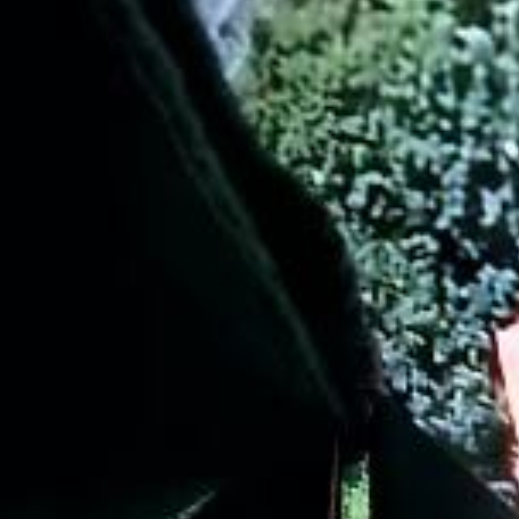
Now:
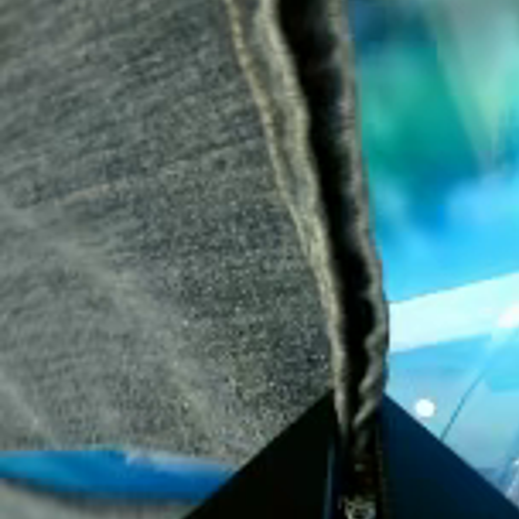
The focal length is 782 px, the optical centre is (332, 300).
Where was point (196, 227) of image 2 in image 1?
out of view
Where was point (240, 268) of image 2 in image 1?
out of view
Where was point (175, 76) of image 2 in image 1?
out of view
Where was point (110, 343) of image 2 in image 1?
out of view
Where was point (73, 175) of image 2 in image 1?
out of view
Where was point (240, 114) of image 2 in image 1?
out of view
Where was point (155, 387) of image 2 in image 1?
out of view
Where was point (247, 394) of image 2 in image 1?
out of view
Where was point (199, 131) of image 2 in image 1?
out of view
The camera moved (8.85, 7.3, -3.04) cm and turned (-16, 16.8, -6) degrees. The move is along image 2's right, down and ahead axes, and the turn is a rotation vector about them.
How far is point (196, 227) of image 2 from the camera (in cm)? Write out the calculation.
Match in image 1: out of view, so can't triangulate
Depth ~ 21.1 cm
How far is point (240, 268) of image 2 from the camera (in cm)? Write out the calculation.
Match in image 1: out of view, so can't triangulate
Depth ~ 21.2 cm
